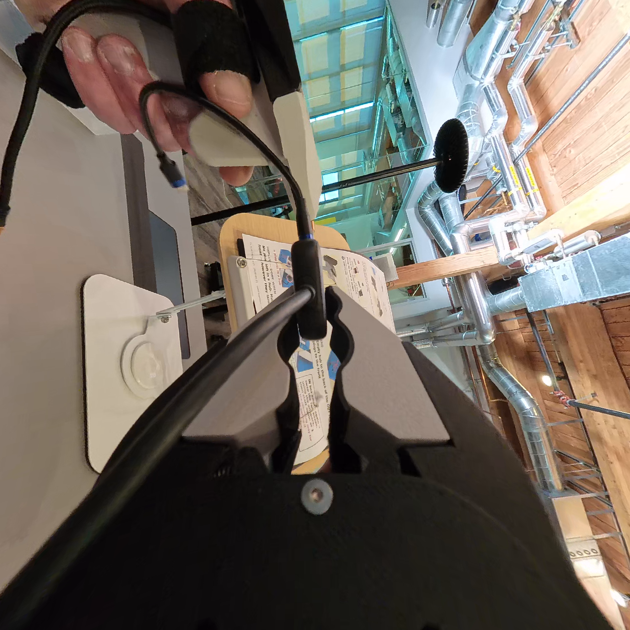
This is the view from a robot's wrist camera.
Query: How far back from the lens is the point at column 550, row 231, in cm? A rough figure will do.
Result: 187 centimeters
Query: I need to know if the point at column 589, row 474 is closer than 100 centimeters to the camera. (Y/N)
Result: N
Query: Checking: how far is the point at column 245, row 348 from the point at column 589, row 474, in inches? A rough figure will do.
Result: 171 inches
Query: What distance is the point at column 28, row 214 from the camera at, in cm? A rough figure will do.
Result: 26 centimeters
